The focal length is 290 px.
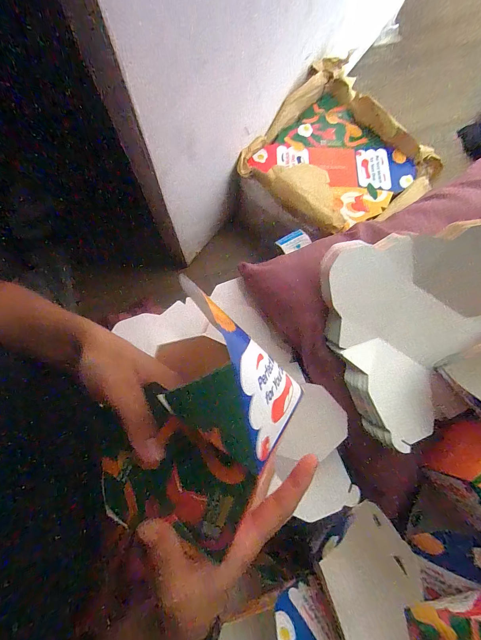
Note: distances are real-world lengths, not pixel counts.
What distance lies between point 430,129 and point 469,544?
0.900 metres

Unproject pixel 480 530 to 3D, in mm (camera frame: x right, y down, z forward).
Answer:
(247, 217, 296)

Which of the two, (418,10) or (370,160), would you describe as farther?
(418,10)

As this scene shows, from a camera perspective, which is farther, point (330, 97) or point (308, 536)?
point (330, 97)

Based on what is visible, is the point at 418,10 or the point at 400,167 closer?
the point at 400,167

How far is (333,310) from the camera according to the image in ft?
1.191

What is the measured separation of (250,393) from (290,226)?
0.424m

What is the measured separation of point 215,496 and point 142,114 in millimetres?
330

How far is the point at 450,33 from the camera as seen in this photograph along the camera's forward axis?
2.705 feet

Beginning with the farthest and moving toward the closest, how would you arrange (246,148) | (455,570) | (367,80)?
(367,80)
(246,148)
(455,570)

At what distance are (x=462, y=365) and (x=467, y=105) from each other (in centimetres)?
74.1

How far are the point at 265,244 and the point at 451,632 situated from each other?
1.663 feet

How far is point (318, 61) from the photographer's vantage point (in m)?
0.536

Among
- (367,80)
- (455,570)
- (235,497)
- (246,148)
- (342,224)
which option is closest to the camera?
(235,497)

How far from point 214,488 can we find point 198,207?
43.1 centimetres

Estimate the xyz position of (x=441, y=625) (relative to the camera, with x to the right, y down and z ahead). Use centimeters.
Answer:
(17.8, 27.2, 25.5)

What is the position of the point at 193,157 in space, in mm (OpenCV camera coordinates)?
(-66, -229, 406)

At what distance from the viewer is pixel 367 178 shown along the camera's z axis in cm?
53.1

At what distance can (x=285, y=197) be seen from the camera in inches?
19.21

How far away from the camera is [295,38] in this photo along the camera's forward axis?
448 mm

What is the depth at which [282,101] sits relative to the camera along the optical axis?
0.514 m

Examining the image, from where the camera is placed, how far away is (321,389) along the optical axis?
0.391 metres

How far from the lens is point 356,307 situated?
370 mm
